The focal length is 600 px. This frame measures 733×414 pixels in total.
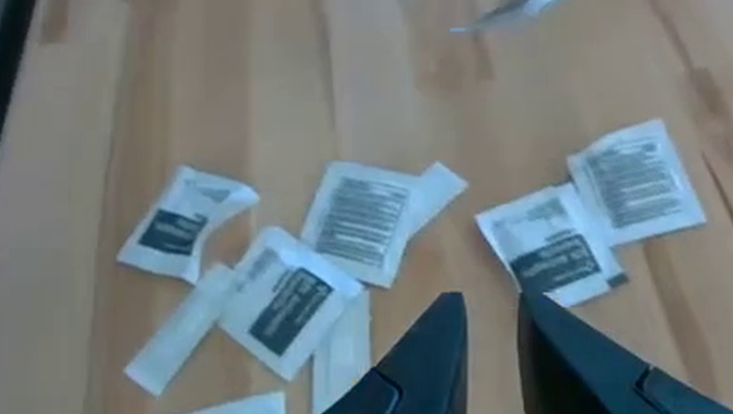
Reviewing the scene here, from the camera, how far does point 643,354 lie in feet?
0.751

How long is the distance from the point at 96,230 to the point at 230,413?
4.77 inches

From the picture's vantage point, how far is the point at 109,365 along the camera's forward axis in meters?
0.275

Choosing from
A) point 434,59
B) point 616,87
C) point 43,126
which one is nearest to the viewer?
point 616,87

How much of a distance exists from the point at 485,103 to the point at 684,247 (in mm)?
122

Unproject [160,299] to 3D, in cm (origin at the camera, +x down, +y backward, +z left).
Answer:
(4.2, -28.6, 9.2)

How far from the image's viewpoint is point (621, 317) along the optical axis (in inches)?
9.39

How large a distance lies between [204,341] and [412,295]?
0.304 feet

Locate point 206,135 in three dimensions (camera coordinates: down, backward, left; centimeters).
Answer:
(-3.8, -33.2, 8.3)

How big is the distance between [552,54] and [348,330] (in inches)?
7.20

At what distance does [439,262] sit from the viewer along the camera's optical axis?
26.8 cm

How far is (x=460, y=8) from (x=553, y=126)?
10.0cm

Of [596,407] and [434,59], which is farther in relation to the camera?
[434,59]

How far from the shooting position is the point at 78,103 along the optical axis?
0.362 meters

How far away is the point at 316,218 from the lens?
0.954ft

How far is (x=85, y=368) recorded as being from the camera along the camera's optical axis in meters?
0.276

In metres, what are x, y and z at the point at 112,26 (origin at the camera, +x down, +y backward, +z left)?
(-0.110, -0.392, 0.153)

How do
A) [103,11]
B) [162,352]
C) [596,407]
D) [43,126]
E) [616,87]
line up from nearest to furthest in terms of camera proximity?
[596,407] < [162,352] < [616,87] < [43,126] < [103,11]

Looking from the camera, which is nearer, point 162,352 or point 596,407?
point 596,407

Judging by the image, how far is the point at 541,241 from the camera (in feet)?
0.855

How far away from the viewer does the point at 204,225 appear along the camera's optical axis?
30.0 centimetres

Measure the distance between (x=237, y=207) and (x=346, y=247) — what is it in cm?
6.1

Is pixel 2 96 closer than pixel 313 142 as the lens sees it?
No
